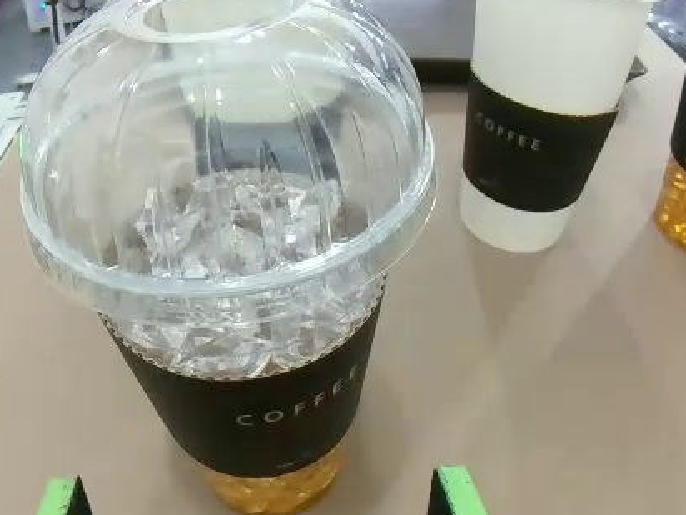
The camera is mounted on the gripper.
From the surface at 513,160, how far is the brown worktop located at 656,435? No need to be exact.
14 centimetres.

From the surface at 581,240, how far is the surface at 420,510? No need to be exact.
19 centimetres.

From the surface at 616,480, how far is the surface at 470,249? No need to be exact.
14 centimetres.

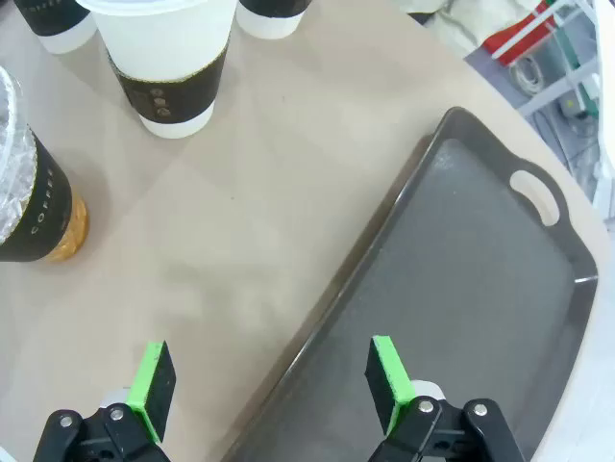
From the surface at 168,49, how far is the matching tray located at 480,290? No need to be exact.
31 centimetres.

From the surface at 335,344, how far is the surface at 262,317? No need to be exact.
6 centimetres.

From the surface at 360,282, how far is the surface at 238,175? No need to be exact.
12 centimetres.

